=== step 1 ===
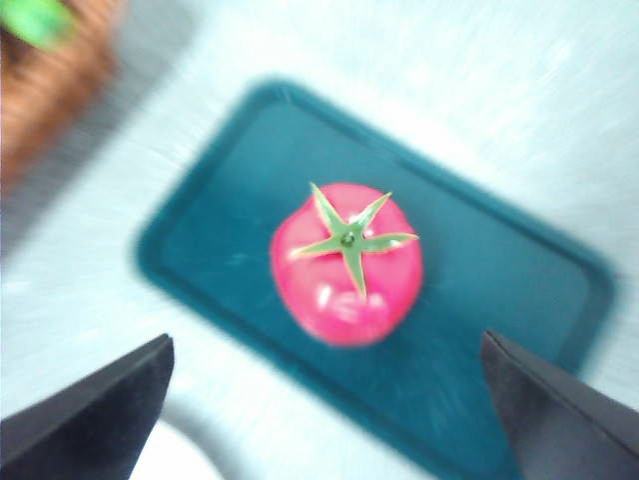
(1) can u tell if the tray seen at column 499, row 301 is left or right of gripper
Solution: right
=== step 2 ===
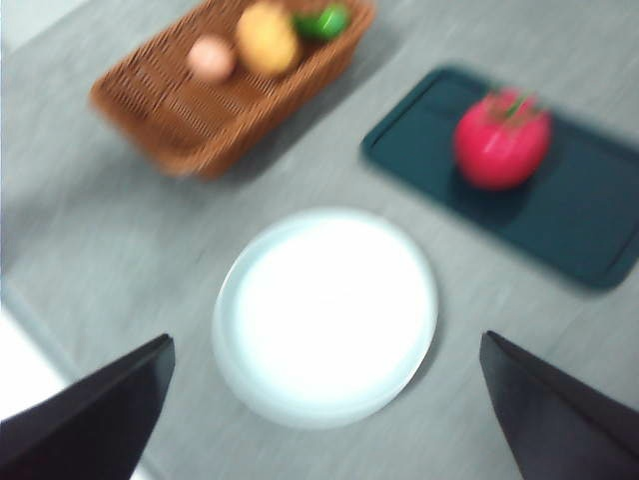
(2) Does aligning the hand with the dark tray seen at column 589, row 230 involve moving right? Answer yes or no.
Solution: yes
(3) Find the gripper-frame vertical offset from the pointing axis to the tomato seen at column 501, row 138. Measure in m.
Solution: 0.014 up
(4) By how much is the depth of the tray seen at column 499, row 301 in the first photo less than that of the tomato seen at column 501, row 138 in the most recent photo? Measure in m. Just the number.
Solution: 0.101
